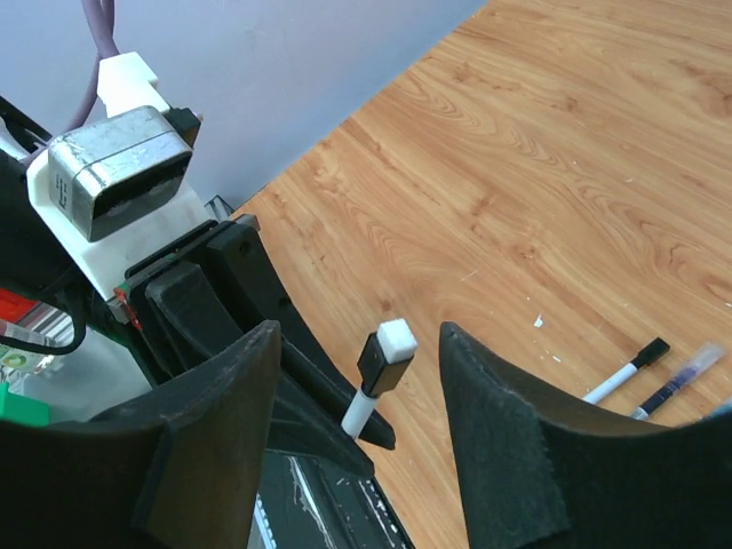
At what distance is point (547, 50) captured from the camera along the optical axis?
0.634 meters

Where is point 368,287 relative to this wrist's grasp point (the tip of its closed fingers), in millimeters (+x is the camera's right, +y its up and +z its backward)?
(14, 0, -411)

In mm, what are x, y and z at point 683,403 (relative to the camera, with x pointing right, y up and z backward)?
(266, -109, -365)

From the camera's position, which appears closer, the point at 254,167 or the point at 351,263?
the point at 351,263

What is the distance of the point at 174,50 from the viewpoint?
62.4 centimetres

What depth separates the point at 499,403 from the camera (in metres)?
0.084

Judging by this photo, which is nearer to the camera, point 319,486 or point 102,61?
point 102,61

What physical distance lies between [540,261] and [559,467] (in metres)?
0.455

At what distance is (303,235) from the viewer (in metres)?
0.658

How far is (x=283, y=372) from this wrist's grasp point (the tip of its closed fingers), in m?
0.059

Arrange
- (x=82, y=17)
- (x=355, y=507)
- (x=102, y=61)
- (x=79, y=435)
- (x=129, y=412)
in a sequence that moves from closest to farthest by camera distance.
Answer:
(x=79, y=435)
(x=129, y=412)
(x=102, y=61)
(x=355, y=507)
(x=82, y=17)

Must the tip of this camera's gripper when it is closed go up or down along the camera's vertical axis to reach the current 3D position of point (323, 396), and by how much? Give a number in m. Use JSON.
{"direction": "down", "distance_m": 0.038}

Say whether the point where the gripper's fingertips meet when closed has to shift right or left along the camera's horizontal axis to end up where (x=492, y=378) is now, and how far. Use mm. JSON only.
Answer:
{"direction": "right", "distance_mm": 34}

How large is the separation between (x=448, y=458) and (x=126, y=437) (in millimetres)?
417

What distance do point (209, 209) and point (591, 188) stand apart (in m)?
0.599

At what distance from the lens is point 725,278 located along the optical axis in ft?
1.302

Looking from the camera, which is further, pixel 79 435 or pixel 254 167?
pixel 254 167

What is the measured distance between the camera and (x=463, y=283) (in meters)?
0.507

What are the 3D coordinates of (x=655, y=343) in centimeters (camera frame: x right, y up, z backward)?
(25.6, -6.3, -38.4)

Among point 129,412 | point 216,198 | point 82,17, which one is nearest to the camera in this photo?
point 129,412

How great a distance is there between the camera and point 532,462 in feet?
0.222

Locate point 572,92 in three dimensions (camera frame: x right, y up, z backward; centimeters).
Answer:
(27.4, 23.5, -57.8)

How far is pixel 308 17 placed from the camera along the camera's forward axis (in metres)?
0.681

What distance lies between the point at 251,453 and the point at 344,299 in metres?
0.460

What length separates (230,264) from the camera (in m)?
0.192

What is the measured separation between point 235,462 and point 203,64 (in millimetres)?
690

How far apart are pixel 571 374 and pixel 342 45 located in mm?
614
